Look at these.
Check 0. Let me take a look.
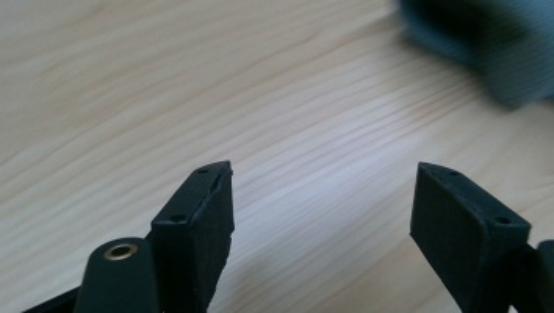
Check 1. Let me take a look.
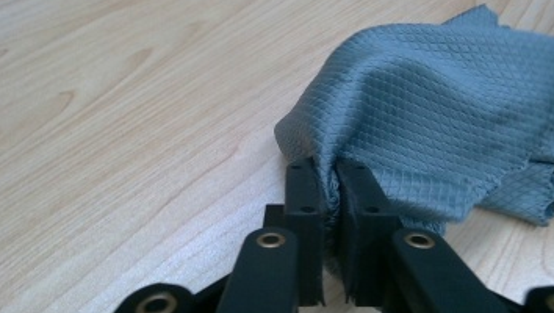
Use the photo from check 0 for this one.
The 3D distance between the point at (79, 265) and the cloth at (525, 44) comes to 20 centimetres.
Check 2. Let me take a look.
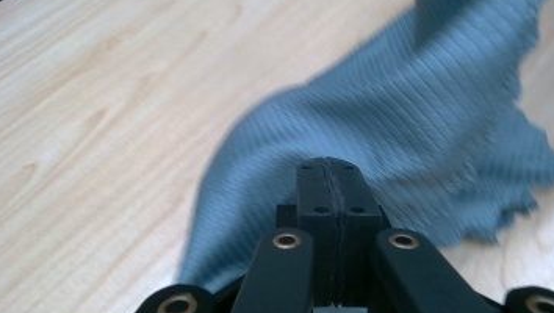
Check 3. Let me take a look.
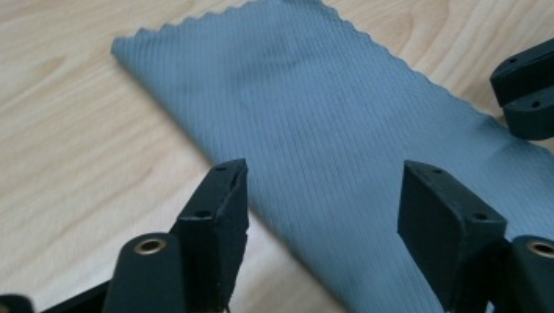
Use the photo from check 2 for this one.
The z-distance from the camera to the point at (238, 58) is 22 centimetres.
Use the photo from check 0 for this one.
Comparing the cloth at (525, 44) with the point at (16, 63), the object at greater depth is the point at (16, 63).
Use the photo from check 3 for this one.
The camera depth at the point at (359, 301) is 12 centimetres.
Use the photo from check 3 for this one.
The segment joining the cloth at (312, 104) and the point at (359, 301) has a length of 10 centimetres.
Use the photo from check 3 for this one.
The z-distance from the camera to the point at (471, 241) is 6 centimetres.
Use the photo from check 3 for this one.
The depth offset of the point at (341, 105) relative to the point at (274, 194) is 3 centimetres.
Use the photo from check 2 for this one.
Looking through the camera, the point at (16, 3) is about 34 centimetres away.
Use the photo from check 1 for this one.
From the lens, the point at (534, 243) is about 13 centimetres away.
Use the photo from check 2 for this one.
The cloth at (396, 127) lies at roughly 10 centimetres from the camera.
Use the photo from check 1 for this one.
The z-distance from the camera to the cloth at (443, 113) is 10 centimetres.
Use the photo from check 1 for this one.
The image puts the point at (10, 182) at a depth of 17 centimetres.
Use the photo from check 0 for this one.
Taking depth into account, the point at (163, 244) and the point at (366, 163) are 10 centimetres apart.
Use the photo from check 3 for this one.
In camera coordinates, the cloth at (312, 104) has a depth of 17 centimetres.
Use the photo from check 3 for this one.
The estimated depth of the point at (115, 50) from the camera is 19 centimetres.
